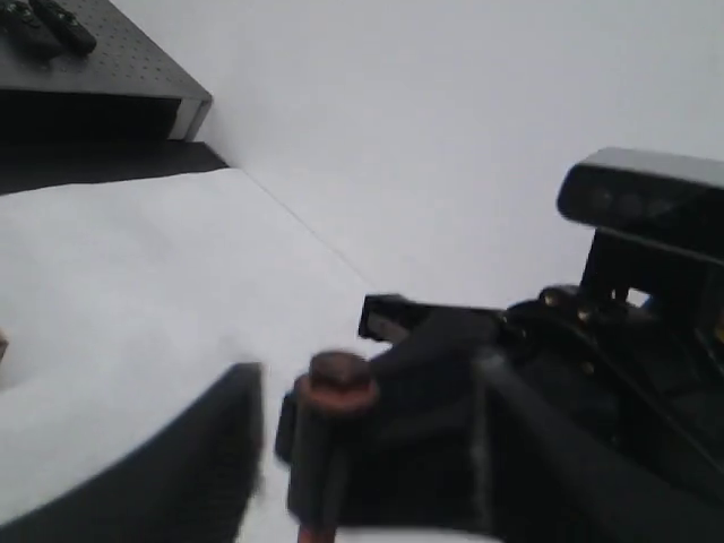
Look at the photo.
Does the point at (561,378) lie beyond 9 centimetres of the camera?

Yep.

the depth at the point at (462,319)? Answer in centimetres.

Its depth is about 20.3 centimetres.

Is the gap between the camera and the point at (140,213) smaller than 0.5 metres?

Nope.

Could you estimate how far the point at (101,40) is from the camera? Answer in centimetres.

78.7 centimetres.

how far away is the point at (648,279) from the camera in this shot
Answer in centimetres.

About 21.6 centimetres from the camera.

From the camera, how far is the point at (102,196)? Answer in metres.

About 0.642 metres.

